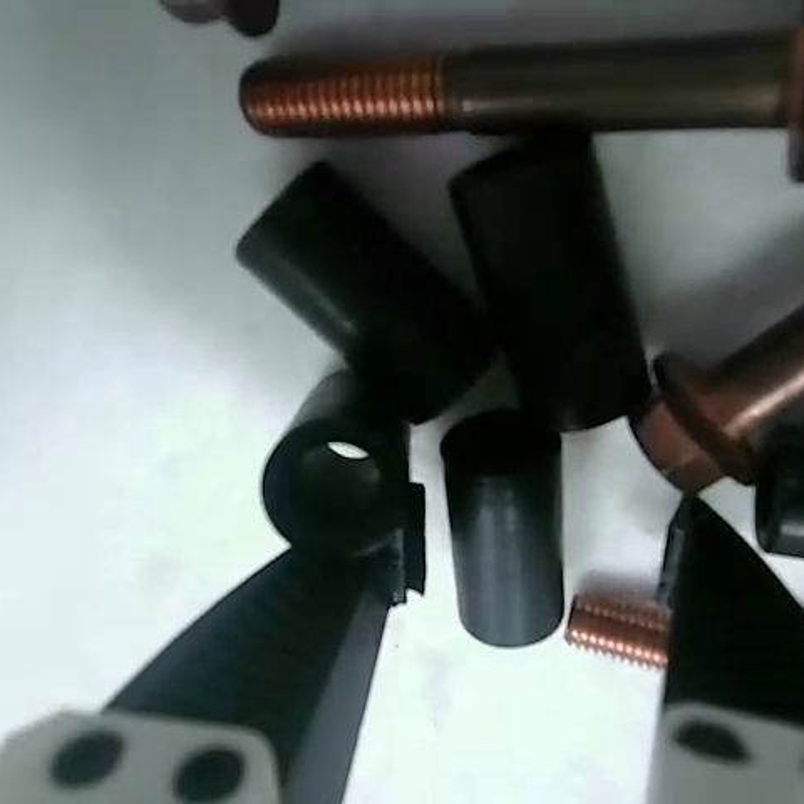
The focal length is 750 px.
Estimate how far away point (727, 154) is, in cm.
8.8
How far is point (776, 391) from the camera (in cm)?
9.2
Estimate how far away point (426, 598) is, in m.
0.136
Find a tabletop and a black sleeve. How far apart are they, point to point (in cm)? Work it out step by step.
Tabletop: pixel (69, 335), depth ≈ 12.6 cm
Black sleeve: pixel (503, 528), depth ≈ 10.7 cm
Gap across the image ≈ 7.7 cm
Depth gap = 12.6 − 10.7 = 1.9 cm
Straight-line distance = √(gap across the image² + depth gap²) = √(7.7² + 1.9²) = 7.9 cm
